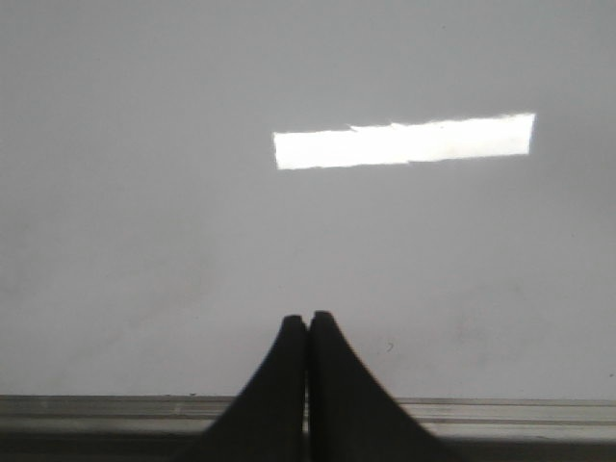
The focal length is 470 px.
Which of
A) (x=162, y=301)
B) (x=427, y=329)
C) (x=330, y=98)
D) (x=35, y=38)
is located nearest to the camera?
(x=427, y=329)

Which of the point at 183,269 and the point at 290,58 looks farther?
the point at 290,58

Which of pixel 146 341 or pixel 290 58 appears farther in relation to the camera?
pixel 290 58

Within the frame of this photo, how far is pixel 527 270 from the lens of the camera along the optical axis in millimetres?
252

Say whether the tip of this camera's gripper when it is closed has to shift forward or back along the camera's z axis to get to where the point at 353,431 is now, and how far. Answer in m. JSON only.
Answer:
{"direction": "back", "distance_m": 0.049}

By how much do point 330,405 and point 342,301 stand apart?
0.604ft

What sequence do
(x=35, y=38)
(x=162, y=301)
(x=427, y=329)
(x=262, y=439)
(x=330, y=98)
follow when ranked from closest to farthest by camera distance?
(x=262, y=439) < (x=427, y=329) < (x=162, y=301) < (x=330, y=98) < (x=35, y=38)

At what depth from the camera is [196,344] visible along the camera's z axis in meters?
0.261

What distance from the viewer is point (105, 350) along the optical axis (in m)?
0.266

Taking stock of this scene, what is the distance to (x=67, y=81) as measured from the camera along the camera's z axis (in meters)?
0.321

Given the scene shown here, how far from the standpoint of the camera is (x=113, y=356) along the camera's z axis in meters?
0.264

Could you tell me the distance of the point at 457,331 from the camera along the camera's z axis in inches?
9.75

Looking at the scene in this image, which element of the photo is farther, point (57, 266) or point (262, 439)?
point (57, 266)

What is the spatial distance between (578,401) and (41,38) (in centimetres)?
39.9

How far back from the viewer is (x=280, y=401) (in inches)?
3.00

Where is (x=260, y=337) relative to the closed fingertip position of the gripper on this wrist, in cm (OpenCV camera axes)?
(-2.9, 3.2, 14.1)

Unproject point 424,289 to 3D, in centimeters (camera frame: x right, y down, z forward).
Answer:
(6.1, 3.7, 25.5)

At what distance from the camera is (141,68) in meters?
0.317

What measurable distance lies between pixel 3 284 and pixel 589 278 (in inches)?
13.08

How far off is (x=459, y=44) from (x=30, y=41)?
0.959 feet

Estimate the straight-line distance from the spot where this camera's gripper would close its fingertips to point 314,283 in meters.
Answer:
0.146

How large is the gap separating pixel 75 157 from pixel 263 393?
27.6 cm

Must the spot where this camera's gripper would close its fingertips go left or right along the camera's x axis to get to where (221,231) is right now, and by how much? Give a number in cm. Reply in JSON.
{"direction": "left", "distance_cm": 5.4}

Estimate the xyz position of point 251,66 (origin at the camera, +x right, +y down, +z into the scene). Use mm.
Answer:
(-39, -100, 307)

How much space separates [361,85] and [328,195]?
0.076 m

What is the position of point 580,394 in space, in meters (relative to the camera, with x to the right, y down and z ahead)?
(0.132, 0.085, 0.234)

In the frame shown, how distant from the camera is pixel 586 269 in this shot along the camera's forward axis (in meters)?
0.248
